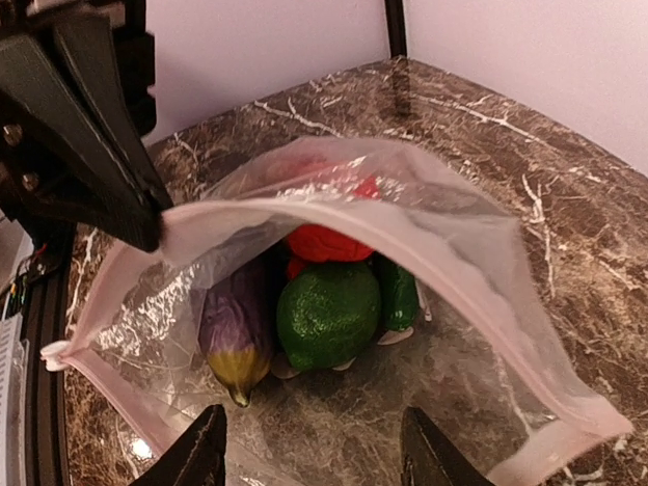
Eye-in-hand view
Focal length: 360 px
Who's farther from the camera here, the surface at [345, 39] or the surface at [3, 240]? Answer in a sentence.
The surface at [345, 39] is farther.

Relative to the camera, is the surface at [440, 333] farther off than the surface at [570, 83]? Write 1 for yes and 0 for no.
0

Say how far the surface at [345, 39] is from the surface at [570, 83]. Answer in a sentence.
My estimate is 46.9 centimeters.

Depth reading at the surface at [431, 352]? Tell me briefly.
About 24.2 centimeters.

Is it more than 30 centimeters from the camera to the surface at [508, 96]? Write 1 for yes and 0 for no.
1

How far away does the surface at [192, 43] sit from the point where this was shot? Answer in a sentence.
I'd estimate 54.5 centimeters.

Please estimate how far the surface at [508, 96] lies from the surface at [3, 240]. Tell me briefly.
Roughly 94.5 centimeters.

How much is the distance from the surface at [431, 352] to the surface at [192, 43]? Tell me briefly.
Roughly 62.1 centimeters.

